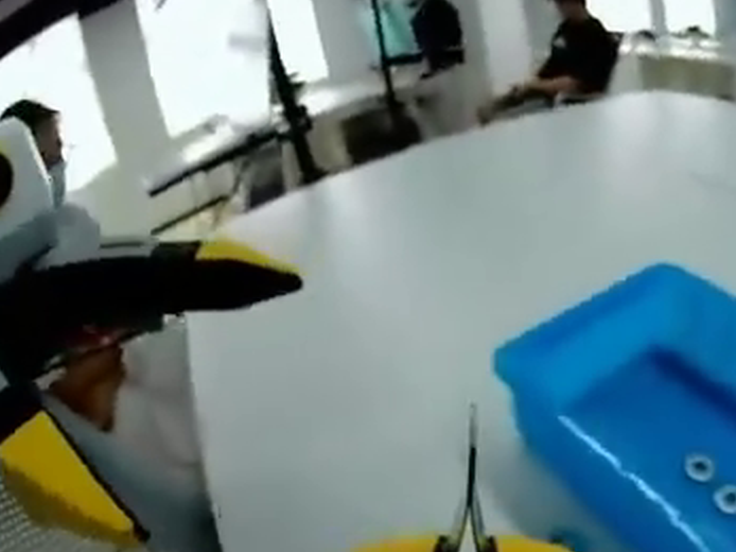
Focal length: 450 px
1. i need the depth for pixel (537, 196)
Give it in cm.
46.8 cm
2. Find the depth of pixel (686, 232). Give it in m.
0.327 m
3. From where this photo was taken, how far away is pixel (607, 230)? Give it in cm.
36.7 cm
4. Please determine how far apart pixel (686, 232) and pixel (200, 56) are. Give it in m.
4.015 m
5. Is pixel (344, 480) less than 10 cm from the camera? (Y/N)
N
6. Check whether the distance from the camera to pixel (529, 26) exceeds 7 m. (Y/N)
N
